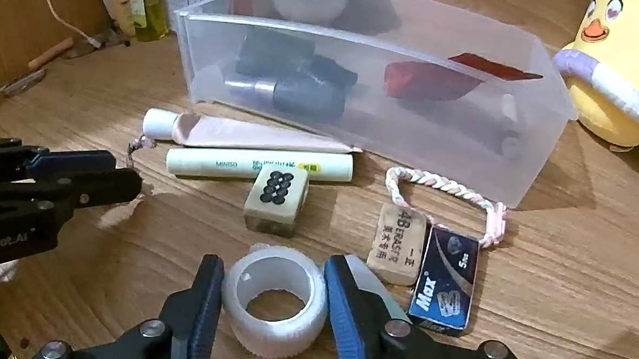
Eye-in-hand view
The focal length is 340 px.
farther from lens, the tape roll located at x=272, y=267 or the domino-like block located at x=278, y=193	the domino-like block
